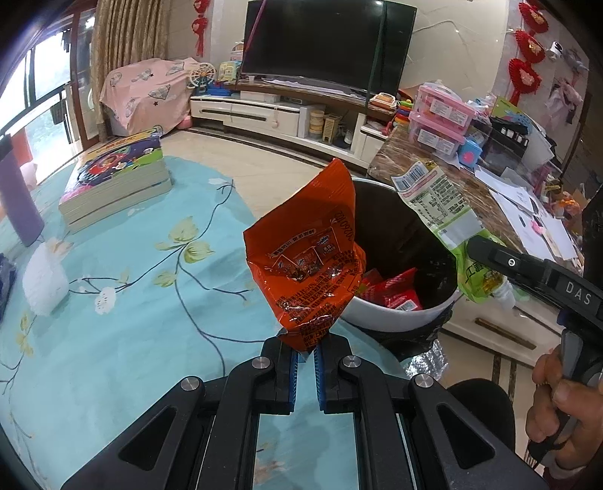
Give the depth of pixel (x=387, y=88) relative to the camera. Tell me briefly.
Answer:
The depth of pixel (x=387, y=88) is 105.1 centimetres.
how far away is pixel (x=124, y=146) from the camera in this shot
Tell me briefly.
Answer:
Looking through the camera, pixel (x=124, y=146) is about 26.4 centimetres away.
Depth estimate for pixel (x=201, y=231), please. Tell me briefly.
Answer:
The range from the camera to pixel (x=201, y=231) is 22.0 centimetres.
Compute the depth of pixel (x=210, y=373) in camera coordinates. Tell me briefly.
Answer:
The camera sees pixel (x=210, y=373) at a depth of 13.8 centimetres.
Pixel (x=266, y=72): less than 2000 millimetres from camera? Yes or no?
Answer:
yes
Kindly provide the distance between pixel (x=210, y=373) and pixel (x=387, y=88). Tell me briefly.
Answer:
The actual distance between pixel (x=210, y=373) and pixel (x=387, y=88) is close to 153.4 centimetres.
